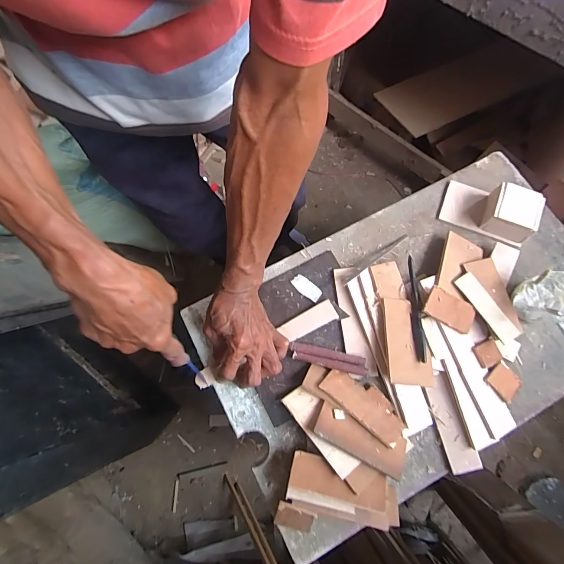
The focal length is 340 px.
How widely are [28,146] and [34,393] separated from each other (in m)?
0.415

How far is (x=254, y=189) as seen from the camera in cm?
31.3

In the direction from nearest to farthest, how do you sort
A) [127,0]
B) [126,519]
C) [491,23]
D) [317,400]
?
[127,0], [317,400], [491,23], [126,519]

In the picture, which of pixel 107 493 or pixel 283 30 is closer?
pixel 283 30

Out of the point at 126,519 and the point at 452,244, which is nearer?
the point at 452,244

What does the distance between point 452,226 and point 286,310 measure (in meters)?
0.287

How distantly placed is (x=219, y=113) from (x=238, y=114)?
20.2cm

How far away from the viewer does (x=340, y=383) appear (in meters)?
0.436

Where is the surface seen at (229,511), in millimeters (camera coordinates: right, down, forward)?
(-136, 597, 882)

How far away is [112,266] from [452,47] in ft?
4.325

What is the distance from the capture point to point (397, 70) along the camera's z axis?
1.159 metres

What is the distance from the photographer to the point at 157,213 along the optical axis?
641mm

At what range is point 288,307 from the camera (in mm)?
483

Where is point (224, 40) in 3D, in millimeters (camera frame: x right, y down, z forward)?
(-60, -252, 355)

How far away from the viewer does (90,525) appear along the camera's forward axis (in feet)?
2.610

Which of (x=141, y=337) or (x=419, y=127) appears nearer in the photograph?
(x=141, y=337)

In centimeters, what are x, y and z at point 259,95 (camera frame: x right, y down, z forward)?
(-1.7, -14.0, 25.6)

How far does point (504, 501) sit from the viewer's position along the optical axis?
0.660 m

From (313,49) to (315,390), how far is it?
1.175ft

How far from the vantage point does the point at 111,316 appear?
291 mm

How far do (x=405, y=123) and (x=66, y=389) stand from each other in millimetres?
1171

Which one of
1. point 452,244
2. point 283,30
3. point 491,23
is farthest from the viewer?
point 491,23

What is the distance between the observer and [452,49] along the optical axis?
111.0cm
